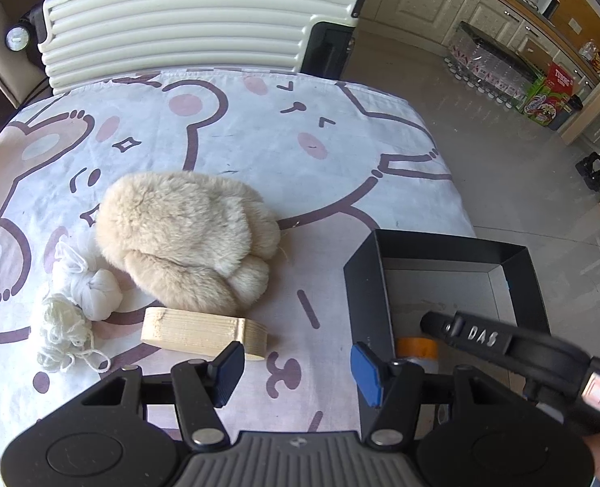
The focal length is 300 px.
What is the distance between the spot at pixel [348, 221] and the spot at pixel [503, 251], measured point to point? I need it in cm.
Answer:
17 centimetres
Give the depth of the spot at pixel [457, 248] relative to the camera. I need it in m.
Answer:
0.26 metres
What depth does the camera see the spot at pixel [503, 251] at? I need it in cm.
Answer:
27 centimetres
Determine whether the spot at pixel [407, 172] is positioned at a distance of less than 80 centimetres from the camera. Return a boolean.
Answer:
true
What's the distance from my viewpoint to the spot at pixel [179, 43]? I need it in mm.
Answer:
340 millimetres
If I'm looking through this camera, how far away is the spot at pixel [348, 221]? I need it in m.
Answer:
0.30 metres
